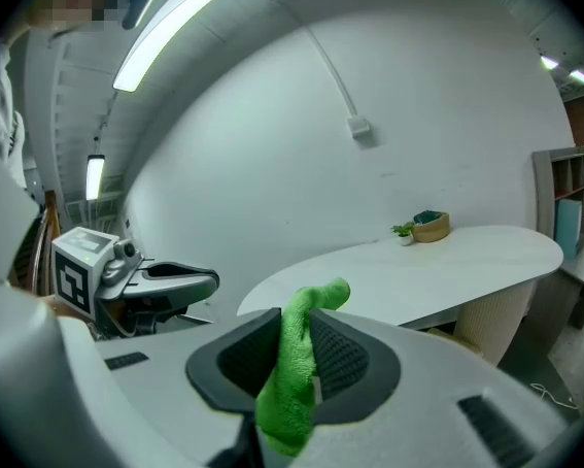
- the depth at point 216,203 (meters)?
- The camera is 1.101 m from point 216,203.
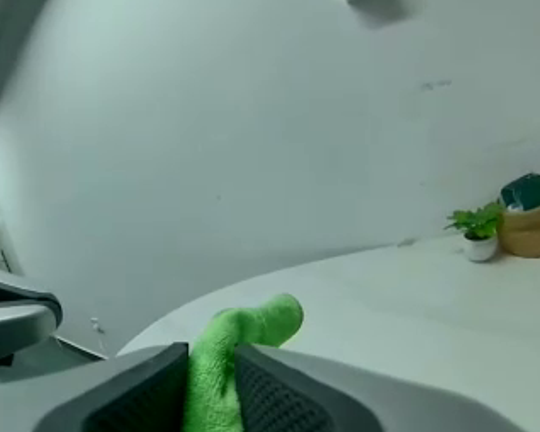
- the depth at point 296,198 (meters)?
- The camera is 0.657 m from point 296,198.
